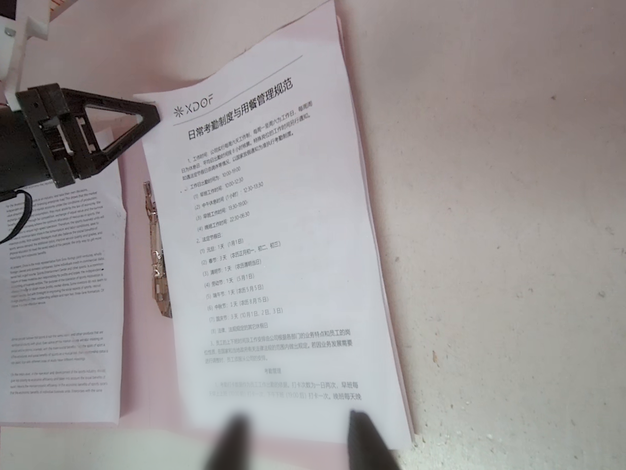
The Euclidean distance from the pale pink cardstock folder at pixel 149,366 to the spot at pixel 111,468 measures one hundred thirty-six millimetres.
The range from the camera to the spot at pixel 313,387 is two hundred sixty-six millimetres.
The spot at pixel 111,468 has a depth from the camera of three hundred ninety millimetres.
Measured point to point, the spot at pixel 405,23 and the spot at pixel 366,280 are one hundred sixty-nine millimetres apart.
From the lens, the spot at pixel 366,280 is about two hundred forty-nine millimetres away.
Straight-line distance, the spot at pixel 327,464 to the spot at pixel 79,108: three hundred thirty millimetres.
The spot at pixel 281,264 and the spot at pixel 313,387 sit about ninety-three millimetres from each other.
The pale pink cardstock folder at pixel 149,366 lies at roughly three hundred sixty-five millimetres from the camera.
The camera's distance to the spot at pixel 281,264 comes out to two hundred eighty-five millimetres.
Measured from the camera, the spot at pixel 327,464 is two hundred fifty-nine millimetres away.
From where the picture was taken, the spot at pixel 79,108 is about two hundred seventy-nine millimetres away.
